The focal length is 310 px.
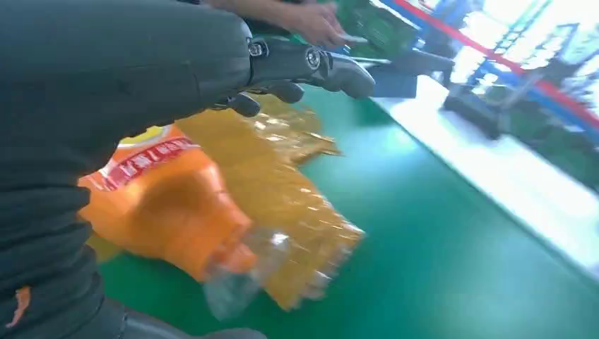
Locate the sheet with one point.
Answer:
(282, 177)

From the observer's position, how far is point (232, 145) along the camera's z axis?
1.037 ft

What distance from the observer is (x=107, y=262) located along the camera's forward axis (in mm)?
196
